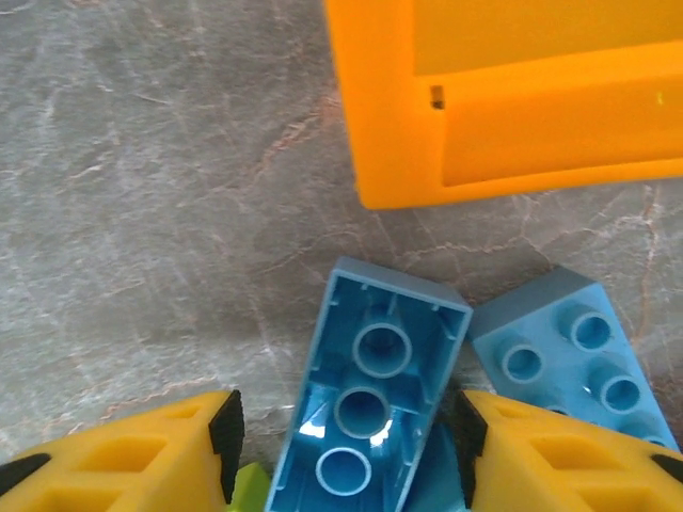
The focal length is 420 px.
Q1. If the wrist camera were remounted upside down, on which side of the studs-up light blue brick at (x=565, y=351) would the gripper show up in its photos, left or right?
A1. Right.

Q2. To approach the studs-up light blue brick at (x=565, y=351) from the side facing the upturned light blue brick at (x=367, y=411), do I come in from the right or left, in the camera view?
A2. Left.

